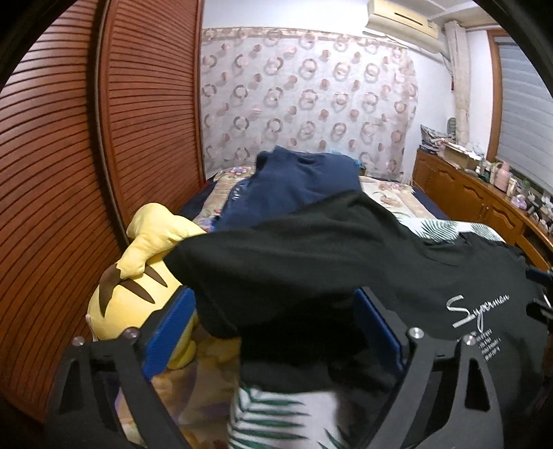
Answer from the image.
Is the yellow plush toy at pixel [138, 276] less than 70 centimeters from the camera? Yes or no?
Yes.
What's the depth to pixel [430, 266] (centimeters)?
Approximately 25.2 centimeters.
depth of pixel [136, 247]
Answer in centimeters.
Approximately 34.9 centimeters.
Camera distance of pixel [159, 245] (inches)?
Approximately 15.2 inches.
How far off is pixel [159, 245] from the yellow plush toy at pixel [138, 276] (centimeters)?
Approximately 7.9 centimeters.
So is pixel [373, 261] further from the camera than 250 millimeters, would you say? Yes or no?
No.
